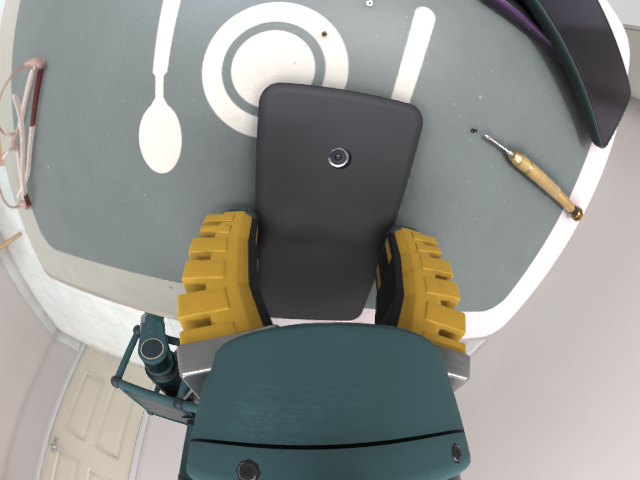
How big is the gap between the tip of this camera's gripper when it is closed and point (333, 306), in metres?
0.06

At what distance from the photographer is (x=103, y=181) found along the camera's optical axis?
0.11m

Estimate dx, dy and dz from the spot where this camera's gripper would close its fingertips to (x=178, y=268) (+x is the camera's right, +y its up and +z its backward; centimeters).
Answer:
(-10.2, -1.3, -3.8)

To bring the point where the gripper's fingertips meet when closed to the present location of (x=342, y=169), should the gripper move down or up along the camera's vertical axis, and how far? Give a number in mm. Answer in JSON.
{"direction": "up", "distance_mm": 39}

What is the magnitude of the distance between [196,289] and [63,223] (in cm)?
18.9

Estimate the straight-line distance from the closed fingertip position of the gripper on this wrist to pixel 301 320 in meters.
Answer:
0.09

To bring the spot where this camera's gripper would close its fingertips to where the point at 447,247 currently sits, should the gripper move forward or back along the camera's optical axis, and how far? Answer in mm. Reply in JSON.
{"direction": "forward", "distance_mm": 33}

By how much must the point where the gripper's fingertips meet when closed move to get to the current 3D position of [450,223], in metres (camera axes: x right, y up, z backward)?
(0.082, 0.017, -0.022)

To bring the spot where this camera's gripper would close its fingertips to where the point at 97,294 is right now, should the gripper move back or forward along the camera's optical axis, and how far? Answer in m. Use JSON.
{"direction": "forward", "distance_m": 0.062}

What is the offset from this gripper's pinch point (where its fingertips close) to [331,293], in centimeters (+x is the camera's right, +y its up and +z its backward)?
(0.7, -2.8, -3.8)

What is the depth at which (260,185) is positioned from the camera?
11.1cm

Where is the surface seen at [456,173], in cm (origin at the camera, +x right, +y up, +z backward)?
(7.7, 3.8, -12.1)

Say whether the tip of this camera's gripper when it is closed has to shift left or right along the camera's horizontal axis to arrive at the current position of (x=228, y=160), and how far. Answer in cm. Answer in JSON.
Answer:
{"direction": "left", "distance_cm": 4.7}

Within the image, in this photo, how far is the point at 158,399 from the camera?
40.4 centimetres

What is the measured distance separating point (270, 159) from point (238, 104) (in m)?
0.03

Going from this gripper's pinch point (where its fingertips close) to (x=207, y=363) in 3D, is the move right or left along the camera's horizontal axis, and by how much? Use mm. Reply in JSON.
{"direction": "left", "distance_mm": 27}

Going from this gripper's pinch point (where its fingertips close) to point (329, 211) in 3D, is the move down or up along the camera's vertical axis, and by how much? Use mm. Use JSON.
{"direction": "up", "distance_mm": 21}

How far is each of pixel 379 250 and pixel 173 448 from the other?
76.53 inches

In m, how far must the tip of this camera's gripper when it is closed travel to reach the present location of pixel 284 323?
0.10

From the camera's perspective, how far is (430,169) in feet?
0.40
